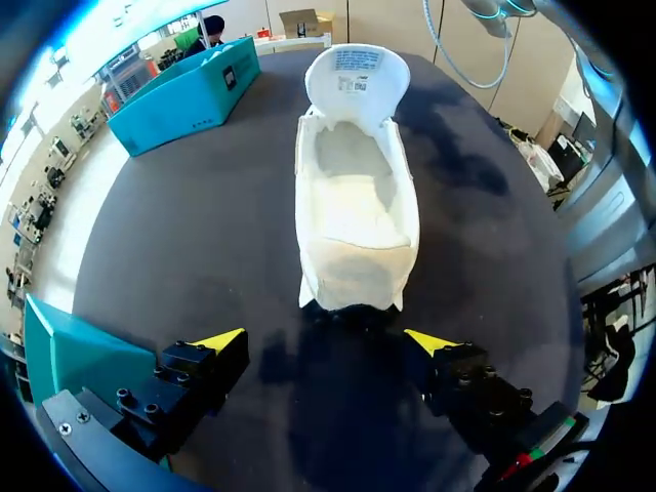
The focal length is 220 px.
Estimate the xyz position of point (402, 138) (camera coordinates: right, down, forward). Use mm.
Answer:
(121, -177, 295)

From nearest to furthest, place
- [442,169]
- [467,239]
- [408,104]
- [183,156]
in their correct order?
[467,239]
[442,169]
[183,156]
[408,104]

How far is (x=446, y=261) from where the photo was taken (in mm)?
208

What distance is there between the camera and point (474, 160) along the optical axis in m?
0.277

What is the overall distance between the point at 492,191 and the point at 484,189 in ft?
0.059

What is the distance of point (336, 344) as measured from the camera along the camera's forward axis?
18.1cm

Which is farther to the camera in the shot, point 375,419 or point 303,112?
point 303,112

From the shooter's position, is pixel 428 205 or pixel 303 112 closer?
pixel 428 205

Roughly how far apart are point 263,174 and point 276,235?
0.099m

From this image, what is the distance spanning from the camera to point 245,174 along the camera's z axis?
27.2cm

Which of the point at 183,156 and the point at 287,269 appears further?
the point at 183,156

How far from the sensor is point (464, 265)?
0.205 m

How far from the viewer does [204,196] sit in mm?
262

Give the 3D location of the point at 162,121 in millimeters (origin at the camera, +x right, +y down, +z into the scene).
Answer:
(-340, -270, 292)

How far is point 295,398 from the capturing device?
6.33 inches

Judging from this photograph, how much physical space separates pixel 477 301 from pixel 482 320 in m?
0.021

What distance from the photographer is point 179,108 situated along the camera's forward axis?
27.9cm

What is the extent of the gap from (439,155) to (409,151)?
0.051 metres

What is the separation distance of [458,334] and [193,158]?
45.9 cm

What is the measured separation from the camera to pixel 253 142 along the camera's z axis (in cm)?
30.4

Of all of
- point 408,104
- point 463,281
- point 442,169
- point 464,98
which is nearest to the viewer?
point 463,281

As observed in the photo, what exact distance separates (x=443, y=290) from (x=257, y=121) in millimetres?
396

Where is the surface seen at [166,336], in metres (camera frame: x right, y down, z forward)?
(-0.181, 0.097, 0.183)
